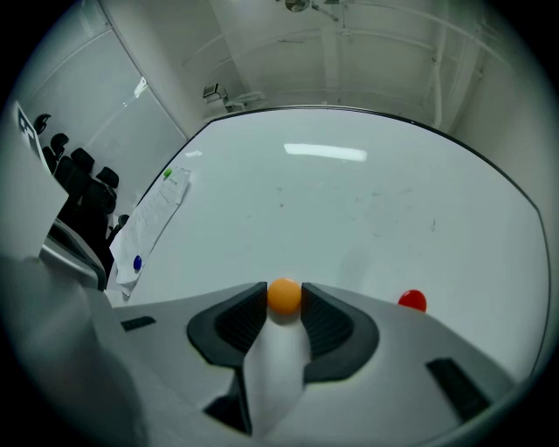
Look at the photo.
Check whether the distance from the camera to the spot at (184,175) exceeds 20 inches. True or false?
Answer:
false
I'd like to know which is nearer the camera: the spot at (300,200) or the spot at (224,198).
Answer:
the spot at (300,200)
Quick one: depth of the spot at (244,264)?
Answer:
4.9 inches
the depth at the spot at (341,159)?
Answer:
5.9 inches
